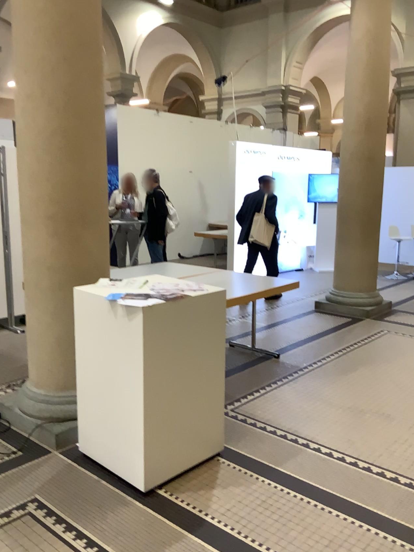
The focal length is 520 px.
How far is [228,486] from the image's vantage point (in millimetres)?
2762

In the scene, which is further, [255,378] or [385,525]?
[255,378]

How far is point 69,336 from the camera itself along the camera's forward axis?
10.8ft

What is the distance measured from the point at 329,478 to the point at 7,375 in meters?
2.64

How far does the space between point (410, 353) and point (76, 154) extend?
11.4 ft

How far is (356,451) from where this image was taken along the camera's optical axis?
3107mm

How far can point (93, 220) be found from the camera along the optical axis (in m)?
3.27

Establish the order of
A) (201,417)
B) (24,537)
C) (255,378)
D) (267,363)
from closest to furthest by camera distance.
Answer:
(24,537) → (201,417) → (255,378) → (267,363)

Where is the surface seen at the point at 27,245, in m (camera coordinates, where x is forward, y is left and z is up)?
(3.23, 1.11, 0.19)

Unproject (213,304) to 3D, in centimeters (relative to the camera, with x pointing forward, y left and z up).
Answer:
(289, -4, -16)

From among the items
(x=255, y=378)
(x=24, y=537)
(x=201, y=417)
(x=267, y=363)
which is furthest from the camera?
(x=267, y=363)

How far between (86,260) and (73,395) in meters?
0.87

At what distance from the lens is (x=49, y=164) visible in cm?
307

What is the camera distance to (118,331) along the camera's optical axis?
2.63 metres

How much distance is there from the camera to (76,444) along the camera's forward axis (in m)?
3.14

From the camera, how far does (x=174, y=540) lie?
2.33 m

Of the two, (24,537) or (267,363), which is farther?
(267,363)

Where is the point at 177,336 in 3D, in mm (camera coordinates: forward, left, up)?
(2694, 154, -310)

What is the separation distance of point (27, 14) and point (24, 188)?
3.20 feet

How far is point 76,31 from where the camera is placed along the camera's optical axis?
118 inches

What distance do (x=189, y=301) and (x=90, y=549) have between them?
3.98 feet

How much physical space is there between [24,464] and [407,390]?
9.11 feet

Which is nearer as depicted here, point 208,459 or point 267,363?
point 208,459
